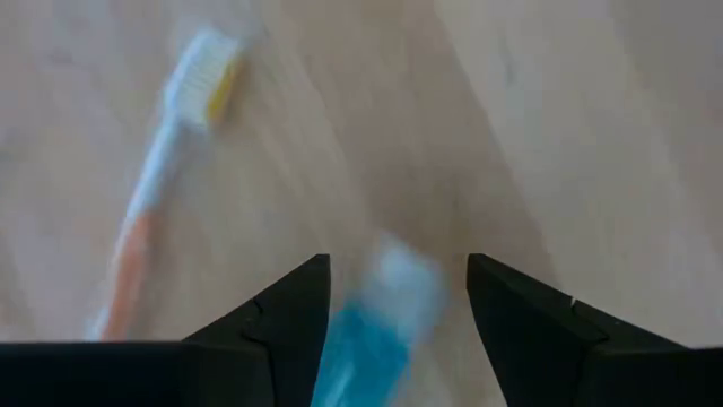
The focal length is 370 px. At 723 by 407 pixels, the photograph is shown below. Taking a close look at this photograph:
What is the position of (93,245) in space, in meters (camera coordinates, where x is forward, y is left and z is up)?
(0.135, 0.101, -0.015)

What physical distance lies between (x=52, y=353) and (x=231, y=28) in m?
0.118

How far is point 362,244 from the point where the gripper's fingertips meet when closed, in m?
0.019

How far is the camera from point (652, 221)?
0.373 feet

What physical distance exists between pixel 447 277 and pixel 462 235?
0.015 m

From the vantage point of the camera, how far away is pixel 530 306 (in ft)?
0.239

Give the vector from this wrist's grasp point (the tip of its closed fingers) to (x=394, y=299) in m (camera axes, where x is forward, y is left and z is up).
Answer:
(0.015, 0.000, -0.013)

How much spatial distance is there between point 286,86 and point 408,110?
0.138 ft

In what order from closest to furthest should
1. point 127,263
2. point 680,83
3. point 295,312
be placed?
point 295,312, point 680,83, point 127,263

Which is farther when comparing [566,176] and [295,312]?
[566,176]

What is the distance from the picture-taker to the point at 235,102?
0.413 ft

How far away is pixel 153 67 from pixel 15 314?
11.0 centimetres

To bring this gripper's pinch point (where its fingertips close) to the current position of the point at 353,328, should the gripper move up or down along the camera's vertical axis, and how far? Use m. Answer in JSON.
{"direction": "down", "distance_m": 0.024}

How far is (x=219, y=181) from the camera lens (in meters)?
0.128

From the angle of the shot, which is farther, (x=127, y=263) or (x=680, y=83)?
(x=127, y=263)

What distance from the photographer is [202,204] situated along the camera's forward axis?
0.129 metres

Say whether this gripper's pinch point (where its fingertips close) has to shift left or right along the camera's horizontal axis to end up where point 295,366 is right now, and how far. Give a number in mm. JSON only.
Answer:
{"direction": "left", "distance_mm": 24}

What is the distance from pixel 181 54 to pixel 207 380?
12.2cm

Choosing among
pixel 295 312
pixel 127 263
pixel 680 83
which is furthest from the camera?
pixel 127 263

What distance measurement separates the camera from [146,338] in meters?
0.135

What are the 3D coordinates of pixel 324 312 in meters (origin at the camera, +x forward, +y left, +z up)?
(0.095, 0.010, -0.028)

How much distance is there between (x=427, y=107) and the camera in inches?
4.70

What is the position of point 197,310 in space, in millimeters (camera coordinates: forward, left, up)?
(132, 60, -38)

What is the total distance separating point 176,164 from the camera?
0.129 meters

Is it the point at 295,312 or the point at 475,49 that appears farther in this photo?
the point at 475,49

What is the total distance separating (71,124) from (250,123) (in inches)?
2.71

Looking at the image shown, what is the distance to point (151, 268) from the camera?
0.133 meters
